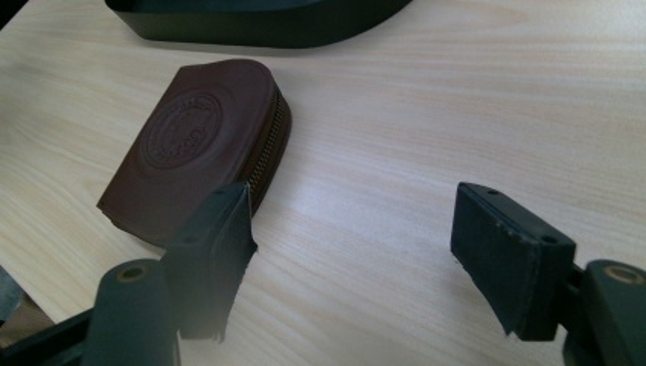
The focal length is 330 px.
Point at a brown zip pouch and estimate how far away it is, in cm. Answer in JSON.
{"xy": [209, 144], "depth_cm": 16.1}
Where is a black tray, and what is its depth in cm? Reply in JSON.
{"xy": [262, 23], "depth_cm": 20.2}
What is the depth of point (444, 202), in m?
0.14
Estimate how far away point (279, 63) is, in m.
0.21
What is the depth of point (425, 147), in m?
0.15
